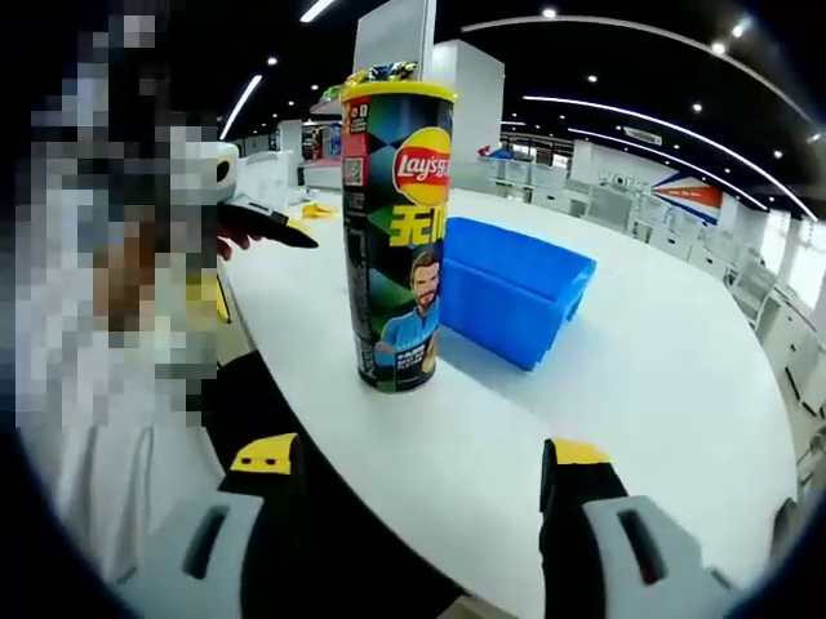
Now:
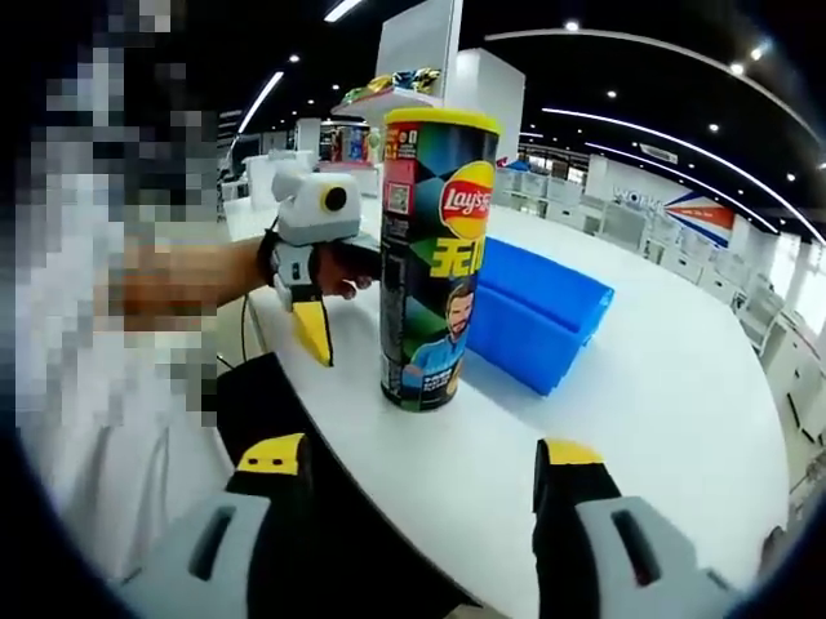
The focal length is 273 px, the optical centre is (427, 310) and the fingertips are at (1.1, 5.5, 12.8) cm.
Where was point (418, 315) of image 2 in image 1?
[383, 287]
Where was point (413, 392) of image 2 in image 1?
[387, 371]
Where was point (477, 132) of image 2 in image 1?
[430, 100]
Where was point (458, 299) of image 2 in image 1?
[422, 269]
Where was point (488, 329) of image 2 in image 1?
[464, 305]
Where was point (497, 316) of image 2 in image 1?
[471, 291]
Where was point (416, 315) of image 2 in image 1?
[380, 288]
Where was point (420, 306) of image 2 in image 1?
[383, 278]
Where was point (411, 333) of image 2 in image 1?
[377, 308]
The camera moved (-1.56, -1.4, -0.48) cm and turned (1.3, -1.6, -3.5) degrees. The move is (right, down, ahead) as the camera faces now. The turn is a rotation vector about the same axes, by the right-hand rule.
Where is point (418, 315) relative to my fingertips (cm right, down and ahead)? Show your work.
In image 1: (383, 287)
Lens distortion: small
Corrected for the turn = (383, 287) rotated by (-1.3, 1.6, 3.5) degrees = (392, 291)
Disparity in x = 392 - 418 = -26 px
Pixels from centre = 392 - 427 = -35 px
Depth = (focal length × move right - pixels from centre × move ahead) / disparity = (273 × (-1.56) - (-35) × (-0.48)) / (-26) = (-425.88 - 16.8) / (-26) = -442.68 / (-26) = 17.0 cm
Right of the camera = (x - centre x) × depth / focal length = (418 - 427) × 17.0 / 273 = -0.6 cm
Down from the camera = (y - centre y) × depth / focal length = (315 - 310) × 17.0 / 273 = 0.3 cm
Offset = (right, down, depth) - fingertips = (-0.6, 0.3, 17.0) - (1.1, 5.5, 12.8) = (-1.7, -5.2, 4.2) cm
Between the fingers? no
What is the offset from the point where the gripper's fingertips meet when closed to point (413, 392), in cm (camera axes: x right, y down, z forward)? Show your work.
In image 1: (387, 371)
Lens distortion: small
Corrected for the turn = (387, 371) rotated by (-1.3, 1.6, 3.5) degrees = (391, 375)
Disparity in x = 391 - 413 = -22 px
Pixels from centre = 391 - 427 = -36 px
Depth = (focal length × move right - pixels from centre × move ahead) / disparity = (273 × (-1.56) - (-36) × (-0.48)) / (-22) = (-425.88 - 17.28) / (-22) = -443.16 / (-22) = 20.1 cm
Right of the camera ≈ -1.1 cm
Down from the camera ≈ 6.3 cm
Offset = (right, down, depth) - fingertips = (-1.1, 6.3, 20.1) - (1.1, 5.5, 12.8) = (-2.2, 0.8, 7.3) cm
Between the fingers? no
